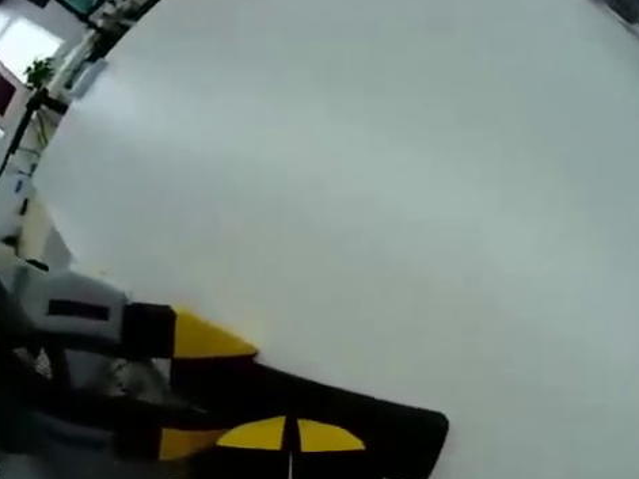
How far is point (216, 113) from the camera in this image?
0.213m

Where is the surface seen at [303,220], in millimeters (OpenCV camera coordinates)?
(-9, -11, 160)

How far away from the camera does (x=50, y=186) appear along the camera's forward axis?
0.337 meters

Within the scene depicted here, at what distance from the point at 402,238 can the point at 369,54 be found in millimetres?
147

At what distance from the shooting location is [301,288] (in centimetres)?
14.8

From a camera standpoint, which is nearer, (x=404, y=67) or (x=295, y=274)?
(x=295, y=274)

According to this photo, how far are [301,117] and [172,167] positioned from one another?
0.113m

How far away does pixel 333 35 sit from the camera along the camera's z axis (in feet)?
0.668

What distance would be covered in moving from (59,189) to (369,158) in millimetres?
462

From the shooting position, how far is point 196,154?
20.5cm

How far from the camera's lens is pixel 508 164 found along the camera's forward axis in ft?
0.438

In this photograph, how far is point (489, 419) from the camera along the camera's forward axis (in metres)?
0.100

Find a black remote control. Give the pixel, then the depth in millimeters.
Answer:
(376, 425), 107 millimeters

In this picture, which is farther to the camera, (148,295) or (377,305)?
(148,295)

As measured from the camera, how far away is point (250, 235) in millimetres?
167

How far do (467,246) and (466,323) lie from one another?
3.7 centimetres

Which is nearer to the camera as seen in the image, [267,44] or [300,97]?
[300,97]

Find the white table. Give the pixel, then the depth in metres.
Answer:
(396, 187), 0.149 metres

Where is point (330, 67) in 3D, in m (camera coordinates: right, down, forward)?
(0.012, -0.132, 0.191)
